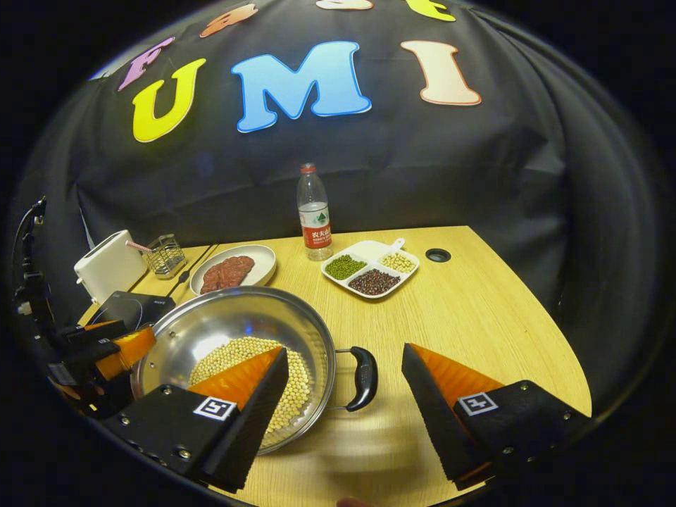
> Depth estimate for the spot at pixel x=397, y=357, please. In centimetres, please.
~25.5 centimetres
> Depth estimate for the wooden counter at pixel x=472, y=317, please. In centimetres, please.
~28.7 centimetres
> Depth estimate for the spot at pixel x=367, y=396, please. In centimetres, please.
~15.8 centimetres
> Depth estimate for the spot at pixel x=236, y=268, please. In centimetres, please.
~46.3 centimetres
> Depth estimate for the spot at pixel x=525, y=319, please. In centimetres, please.
~25.0 centimetres
> Depth estimate for the spot at pixel x=222, y=190, please. In centimetres, please.
~56.5 centimetres
